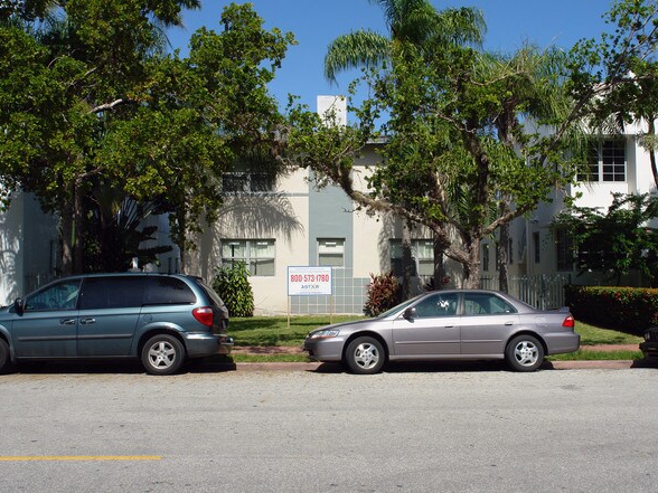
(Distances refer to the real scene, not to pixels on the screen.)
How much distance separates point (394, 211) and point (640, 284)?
10.9m

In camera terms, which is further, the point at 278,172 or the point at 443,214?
the point at 278,172

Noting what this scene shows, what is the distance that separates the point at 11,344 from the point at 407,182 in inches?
312

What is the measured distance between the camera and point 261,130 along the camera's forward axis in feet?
47.1

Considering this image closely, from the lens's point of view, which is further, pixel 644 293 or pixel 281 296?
pixel 281 296

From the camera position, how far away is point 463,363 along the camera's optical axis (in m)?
13.2

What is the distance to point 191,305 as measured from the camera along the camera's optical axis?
12119mm

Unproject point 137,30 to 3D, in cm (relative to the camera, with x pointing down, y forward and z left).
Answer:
(-441, 1475, 392)

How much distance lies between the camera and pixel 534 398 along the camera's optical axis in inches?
387

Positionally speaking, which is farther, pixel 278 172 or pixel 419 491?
pixel 278 172

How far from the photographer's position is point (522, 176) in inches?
531

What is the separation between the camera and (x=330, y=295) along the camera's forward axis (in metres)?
21.6

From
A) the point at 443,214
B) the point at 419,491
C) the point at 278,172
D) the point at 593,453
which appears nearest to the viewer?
the point at 419,491

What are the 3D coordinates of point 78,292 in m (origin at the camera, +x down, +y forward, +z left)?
(0.78, 12.29, 4.25)

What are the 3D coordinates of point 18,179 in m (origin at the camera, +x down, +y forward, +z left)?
(-1.41, 15.18, 6.51)

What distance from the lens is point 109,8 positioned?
553 inches

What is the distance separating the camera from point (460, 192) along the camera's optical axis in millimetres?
20267

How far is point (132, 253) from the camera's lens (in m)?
22.8

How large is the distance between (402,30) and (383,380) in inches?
460

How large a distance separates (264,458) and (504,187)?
8.50 meters

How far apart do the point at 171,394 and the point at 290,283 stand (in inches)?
388

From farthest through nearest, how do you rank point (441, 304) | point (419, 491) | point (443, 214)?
point (443, 214) → point (441, 304) → point (419, 491)

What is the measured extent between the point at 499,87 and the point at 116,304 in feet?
26.8
